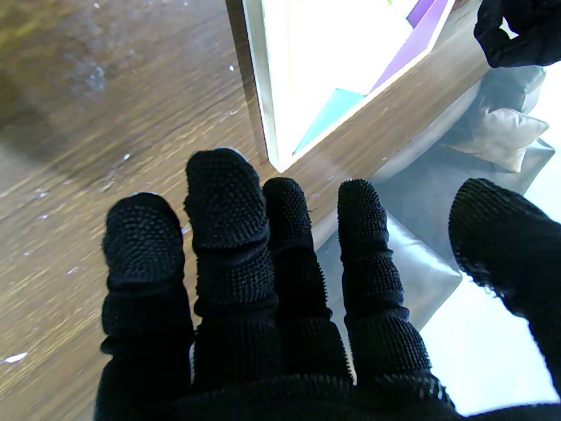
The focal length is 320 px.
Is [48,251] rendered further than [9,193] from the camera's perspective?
Yes

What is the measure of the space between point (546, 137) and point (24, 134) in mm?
848

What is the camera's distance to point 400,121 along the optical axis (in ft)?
1.29

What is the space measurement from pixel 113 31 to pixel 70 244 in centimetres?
8.8

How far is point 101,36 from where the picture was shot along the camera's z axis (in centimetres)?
8.5

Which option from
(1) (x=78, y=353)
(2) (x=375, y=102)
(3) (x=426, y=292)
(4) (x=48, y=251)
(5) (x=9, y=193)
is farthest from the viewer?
(3) (x=426, y=292)

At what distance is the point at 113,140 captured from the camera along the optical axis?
111mm

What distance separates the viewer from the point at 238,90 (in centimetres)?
13.8

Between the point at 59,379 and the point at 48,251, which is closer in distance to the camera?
the point at 48,251

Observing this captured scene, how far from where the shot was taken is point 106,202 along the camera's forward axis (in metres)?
0.13

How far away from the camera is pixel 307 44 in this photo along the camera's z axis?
0.440ft

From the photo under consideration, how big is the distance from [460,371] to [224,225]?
0.50m

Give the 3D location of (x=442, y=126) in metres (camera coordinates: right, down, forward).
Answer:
(0.312, -0.162, 0.606)

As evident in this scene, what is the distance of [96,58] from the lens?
8.8 centimetres

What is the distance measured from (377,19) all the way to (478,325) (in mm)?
471

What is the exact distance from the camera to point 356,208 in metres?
0.12

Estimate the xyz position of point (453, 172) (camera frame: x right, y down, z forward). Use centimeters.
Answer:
(31.3, -7.0, 56.9)

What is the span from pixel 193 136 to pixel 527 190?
0.68 m

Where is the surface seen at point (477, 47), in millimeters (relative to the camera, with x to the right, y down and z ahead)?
(262, -216, 411)

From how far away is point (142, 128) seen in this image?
4.57 inches

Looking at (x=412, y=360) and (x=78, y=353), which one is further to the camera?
(x=78, y=353)

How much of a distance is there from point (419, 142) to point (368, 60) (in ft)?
1.47

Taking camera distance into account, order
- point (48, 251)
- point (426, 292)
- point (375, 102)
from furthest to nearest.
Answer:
point (426, 292) → point (375, 102) → point (48, 251)
